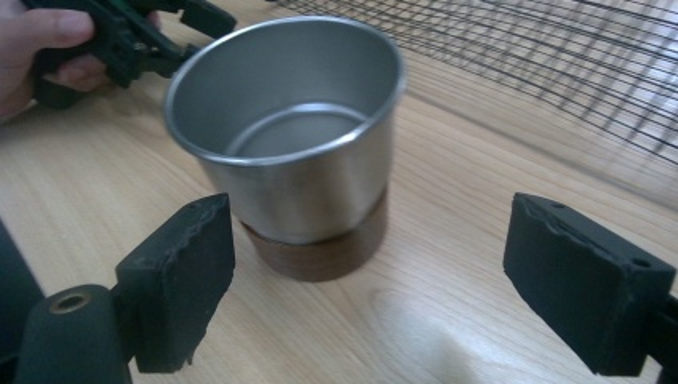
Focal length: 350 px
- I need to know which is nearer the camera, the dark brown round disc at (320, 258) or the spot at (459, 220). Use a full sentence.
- Of the dark brown round disc at (320, 258) and the spot at (459, 220), the one in front from the camera's view is the dark brown round disc at (320, 258).
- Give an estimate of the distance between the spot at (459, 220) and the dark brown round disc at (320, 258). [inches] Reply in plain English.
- Straight-line distance, the spot at (459, 220) to the dark brown round disc at (320, 258): 2.9 inches.
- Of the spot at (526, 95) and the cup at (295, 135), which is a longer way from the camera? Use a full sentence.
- When the spot at (526, 95) and the cup at (295, 135) are compared by camera distance, the farther is the spot at (526, 95).
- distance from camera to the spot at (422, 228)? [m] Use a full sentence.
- From the viewpoint of this photo, the spot at (422, 228) is 0.167 metres away.
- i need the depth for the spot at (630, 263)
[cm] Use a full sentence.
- Seen from the camera, the spot at (630, 263) lies at a depth of 6.1 centimetres.
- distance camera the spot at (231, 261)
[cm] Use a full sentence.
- The spot at (231, 261) sits 9.0 centimetres from the camera.
